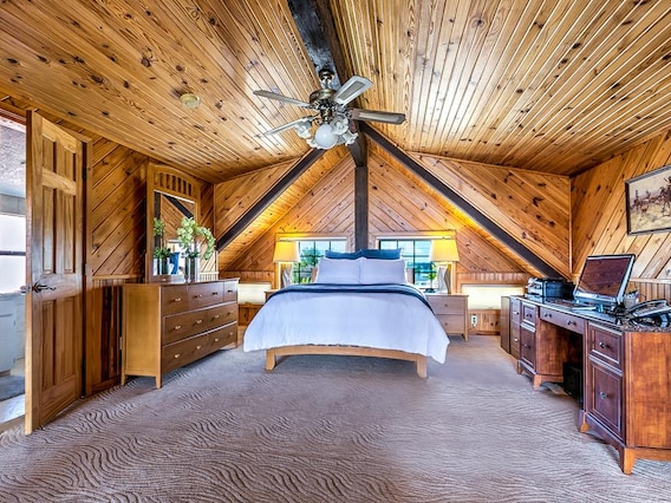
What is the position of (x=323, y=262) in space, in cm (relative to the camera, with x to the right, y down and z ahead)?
(-18, 15, 486)

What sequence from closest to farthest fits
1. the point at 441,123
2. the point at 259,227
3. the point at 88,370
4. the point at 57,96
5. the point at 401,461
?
1. the point at 401,461
2. the point at 57,96
3. the point at 88,370
4. the point at 441,123
5. the point at 259,227

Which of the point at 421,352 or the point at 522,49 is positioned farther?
the point at 421,352

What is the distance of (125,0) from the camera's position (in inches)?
70.3

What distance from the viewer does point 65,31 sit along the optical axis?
186 cm

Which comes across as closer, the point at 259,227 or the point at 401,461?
the point at 401,461

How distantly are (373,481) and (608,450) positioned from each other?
1.41 metres

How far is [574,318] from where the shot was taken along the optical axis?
8.10 ft

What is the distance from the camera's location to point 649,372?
1.84 metres

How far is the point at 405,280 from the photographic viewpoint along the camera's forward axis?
477 cm

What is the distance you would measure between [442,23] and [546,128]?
1.55m

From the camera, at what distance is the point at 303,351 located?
356 cm

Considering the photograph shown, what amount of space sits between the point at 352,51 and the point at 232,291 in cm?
301

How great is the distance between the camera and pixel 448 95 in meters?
2.92

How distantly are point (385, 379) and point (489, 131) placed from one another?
2545mm

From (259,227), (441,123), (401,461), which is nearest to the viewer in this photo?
(401,461)

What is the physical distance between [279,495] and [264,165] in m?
3.98

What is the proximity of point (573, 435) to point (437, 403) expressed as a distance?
0.85m

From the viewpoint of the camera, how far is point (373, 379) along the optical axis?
3.28 m

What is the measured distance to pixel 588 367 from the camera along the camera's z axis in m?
2.23

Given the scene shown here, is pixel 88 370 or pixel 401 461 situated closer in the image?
pixel 401 461

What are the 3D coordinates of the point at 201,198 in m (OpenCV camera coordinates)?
(-1.81, -0.71, 4.72)

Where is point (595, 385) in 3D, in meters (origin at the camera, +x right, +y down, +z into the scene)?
(1.56, 0.81, 2.16)
